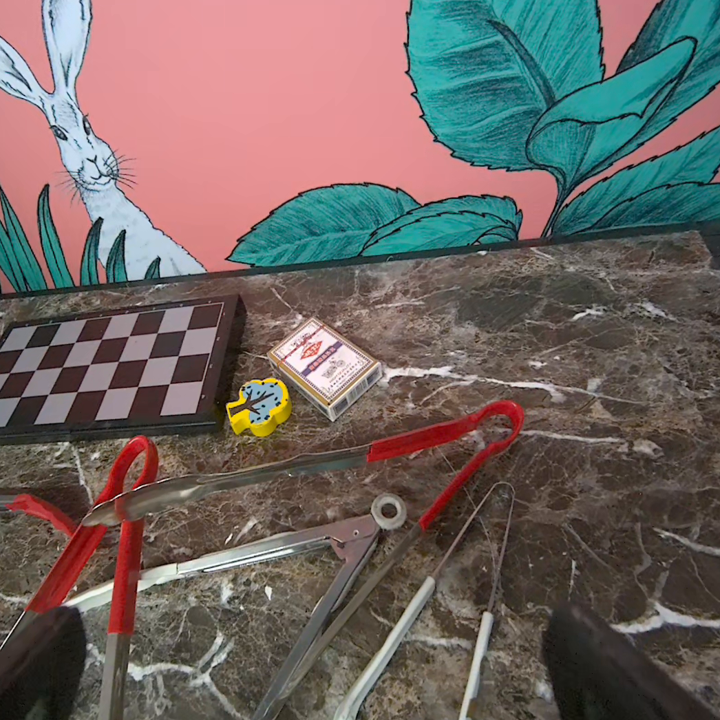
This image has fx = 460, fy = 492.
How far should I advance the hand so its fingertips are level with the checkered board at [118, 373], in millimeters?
327 millimeters or so.
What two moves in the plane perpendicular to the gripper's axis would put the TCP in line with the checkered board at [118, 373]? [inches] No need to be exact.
It's 7 inches left and 5 inches down in the gripper's frame.
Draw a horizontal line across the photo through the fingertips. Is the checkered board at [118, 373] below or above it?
In the photo, the checkered board at [118, 373] is above the fingertips.
